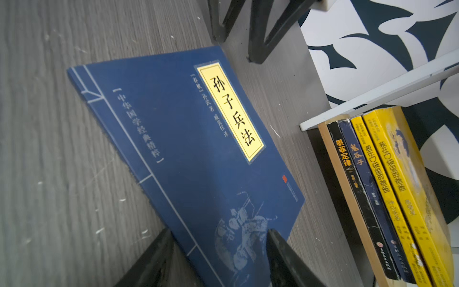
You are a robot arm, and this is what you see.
Prompt: Adding atmospheric haze in post, where far objects fade toward gray, which of the yellow cartoon book at (405, 237) or the outermost navy book at (174, 112) would keep more of its original color?
Response: The outermost navy book

Prompt: From the camera's view, does putting your hand on the right side of the outermost navy book at (174, 112) and pushing move the outermost navy book at (174, 112) toward the yellow cartoon book at (405, 237)?
Response: No

Prompt: After spinning the image a full circle, would the yellow cartoon book at (405, 237) lie left or right of centre?
Response: Right

Prompt: To crop the yellow cartoon book at (405, 237) out of the photo while keeping the outermost navy book at (174, 112), which edge should you trim from: top or bottom?
Response: Bottom

